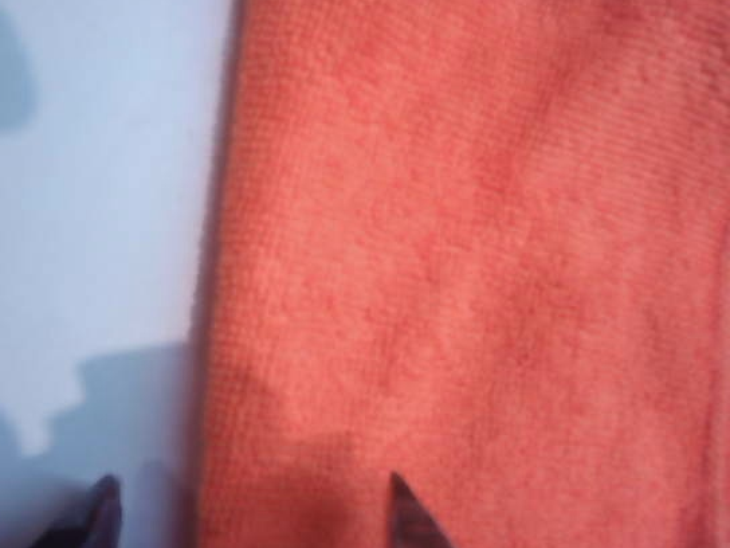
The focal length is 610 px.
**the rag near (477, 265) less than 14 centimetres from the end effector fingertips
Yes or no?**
Yes.

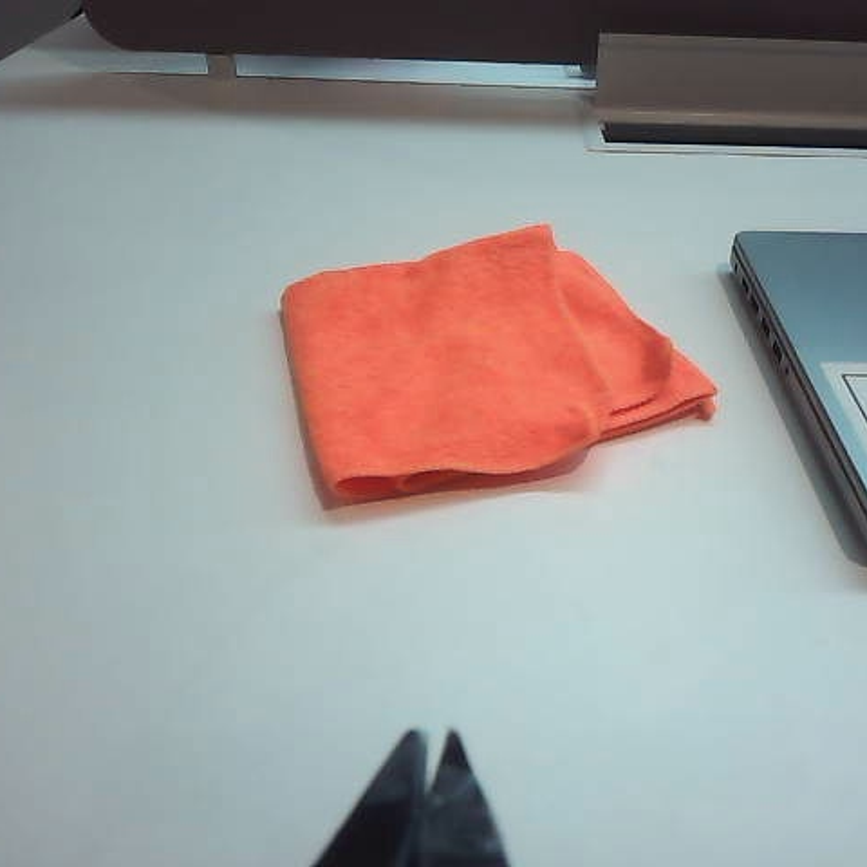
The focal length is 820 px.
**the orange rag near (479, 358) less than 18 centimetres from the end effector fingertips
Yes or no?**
No.

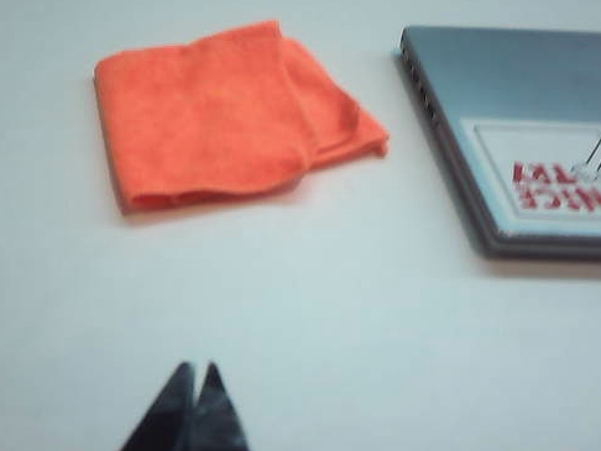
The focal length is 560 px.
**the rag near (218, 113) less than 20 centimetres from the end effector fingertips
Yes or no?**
No.

